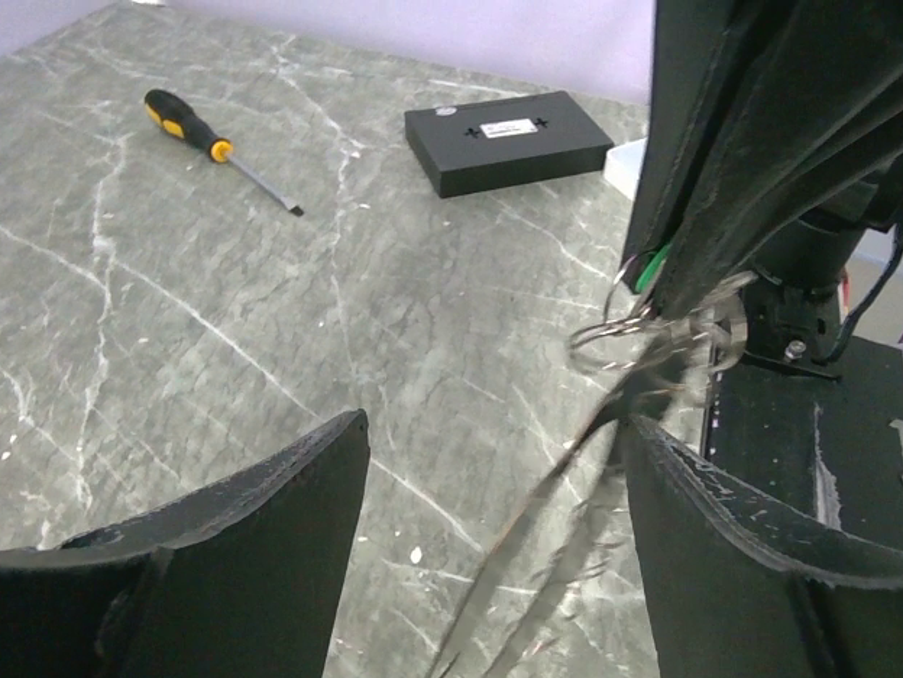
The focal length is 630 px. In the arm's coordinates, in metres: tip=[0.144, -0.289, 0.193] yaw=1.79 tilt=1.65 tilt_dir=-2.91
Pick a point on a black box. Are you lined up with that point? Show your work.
Black box: pixel (502, 144)
Spot straight below the gripper: (479, 665)
Offset right in the picture ~ -0.005 m (measured in the arm's xy plane; from this camera angle, the point appears right of the landing spot)
Offset up in the picture ~ 0.397 m
Picture right, in the arm's axes = (cos(yaw), sin(yaw)) = (cos(1.79), sin(1.79)) = (-0.217, 0.976)
Picture up, in the arm's axes = (-sin(yaw), cos(yaw)) = (-0.976, -0.217)
Move = offset right * picture right + offset up * picture up = -0.005 * (-0.217, 0.976) + 0.397 * (-0.976, -0.217) = (-0.386, -0.091) m
New position = tip + move = (0.144, -0.289) + (-0.386, -0.091) = (-0.242, -0.380) m
Distance to move = sqrt((-0.386)**2 + (-0.091)**2) = 0.397 m
Lined up (within 0.02 m)? 0.397 >= 0.02, so no
